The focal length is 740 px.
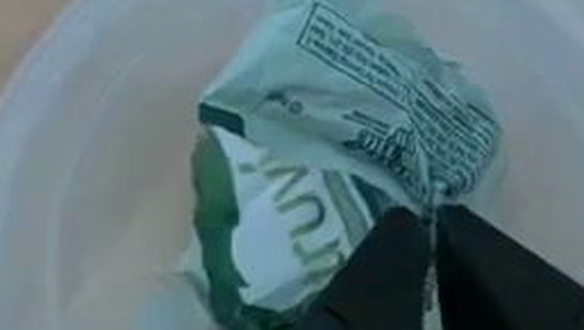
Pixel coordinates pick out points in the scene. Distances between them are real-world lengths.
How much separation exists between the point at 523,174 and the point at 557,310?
0.288 ft

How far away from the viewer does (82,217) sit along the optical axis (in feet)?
0.441

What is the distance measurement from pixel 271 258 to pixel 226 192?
0.61 inches

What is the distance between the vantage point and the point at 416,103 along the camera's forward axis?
110mm

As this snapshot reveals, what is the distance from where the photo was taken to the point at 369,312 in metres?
0.073

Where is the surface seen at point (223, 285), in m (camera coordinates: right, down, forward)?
(-0.013, 0.023, 0.147)

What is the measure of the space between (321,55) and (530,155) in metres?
0.070

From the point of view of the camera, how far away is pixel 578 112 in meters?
0.113

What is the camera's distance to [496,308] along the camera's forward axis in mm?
74

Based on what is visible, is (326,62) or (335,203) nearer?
(326,62)

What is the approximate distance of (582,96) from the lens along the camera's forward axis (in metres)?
0.113

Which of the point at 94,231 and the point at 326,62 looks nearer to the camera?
the point at 326,62

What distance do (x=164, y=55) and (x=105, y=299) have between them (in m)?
0.053

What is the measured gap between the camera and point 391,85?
0.353ft

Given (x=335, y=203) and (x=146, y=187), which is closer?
(x=335, y=203)

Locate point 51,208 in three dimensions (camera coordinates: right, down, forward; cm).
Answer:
(-4.0, 0.7, 12.7)

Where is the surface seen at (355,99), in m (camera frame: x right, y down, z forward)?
(0.009, -0.010, 0.108)

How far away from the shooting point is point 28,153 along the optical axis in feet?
0.395

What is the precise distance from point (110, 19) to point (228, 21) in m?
0.021

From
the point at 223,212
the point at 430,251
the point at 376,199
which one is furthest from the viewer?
the point at 223,212

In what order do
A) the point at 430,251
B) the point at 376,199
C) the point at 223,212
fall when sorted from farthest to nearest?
the point at 223,212 > the point at 376,199 > the point at 430,251

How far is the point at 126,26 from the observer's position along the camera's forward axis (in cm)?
12.1

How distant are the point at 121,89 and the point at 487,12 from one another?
6.3cm
